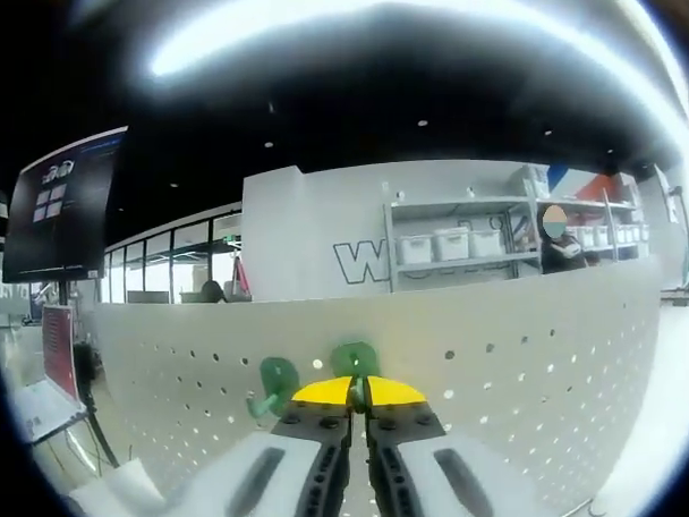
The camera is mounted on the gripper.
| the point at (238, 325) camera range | 0.5 feet. |
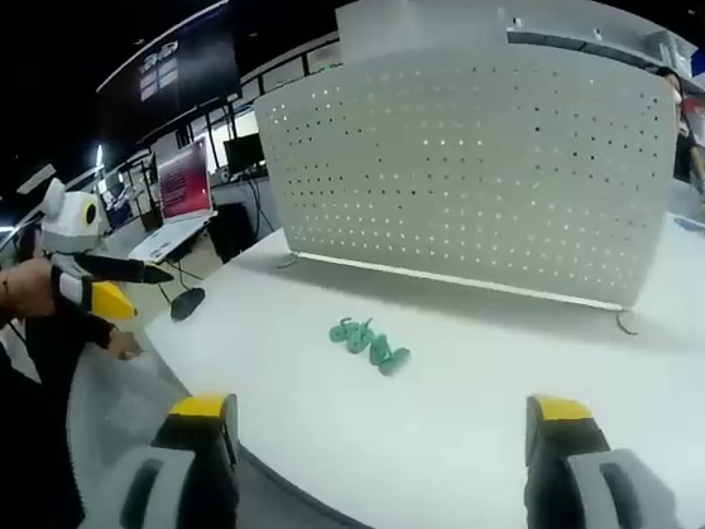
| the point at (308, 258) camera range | 2.0 feet. |
